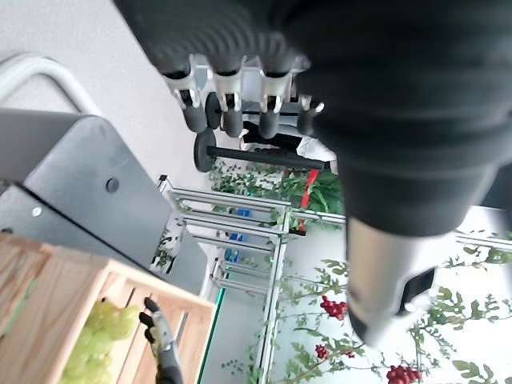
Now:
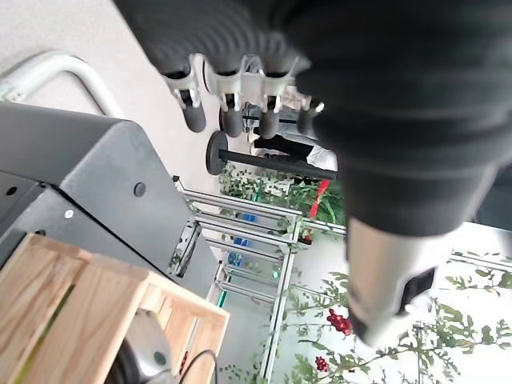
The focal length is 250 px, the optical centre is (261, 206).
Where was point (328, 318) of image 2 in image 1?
[321, 305]
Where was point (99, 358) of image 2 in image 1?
[60, 345]
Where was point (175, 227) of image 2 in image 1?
[156, 223]
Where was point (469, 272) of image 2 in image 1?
[457, 250]
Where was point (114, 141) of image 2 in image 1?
[79, 137]
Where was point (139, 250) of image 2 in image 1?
[117, 246]
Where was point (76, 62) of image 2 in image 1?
[50, 64]
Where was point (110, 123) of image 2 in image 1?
[76, 118]
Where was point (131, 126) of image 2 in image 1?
[99, 121]
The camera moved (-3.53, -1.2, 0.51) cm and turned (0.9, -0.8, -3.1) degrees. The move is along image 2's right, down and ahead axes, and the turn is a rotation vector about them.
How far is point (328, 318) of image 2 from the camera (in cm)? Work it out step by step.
Same point in image 1: (321, 305)
Lens distortion: small
Corrected for the turn = (321, 305) rotated by (-0.9, 0.8, 3.1) degrees = (319, 313)
Disparity in x = 319 − 328 = -9 px, too small to triangulate
Depth by eye ≈ 113.9 cm
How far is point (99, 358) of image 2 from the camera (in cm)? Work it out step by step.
Same point in image 1: (60, 345)
Lens distortion: small
Corrected for the turn = (60, 345) rotated by (-0.9, 0.8, 3.1) degrees = (57, 338)
Disparity in x = 57 − 99 = -42 px
Pixels from centre = 57 − 261 = -204 px
Depth = (focal length × move right − pixels from centre × move ahead) ÷ disparity = (250 × (-3.53) − (-204) × 0.51) ÷ (-42) = (-882.5 − (-104.04)) ÷ (-42) = -778.46 ÷ (-42) = 18.5 cm
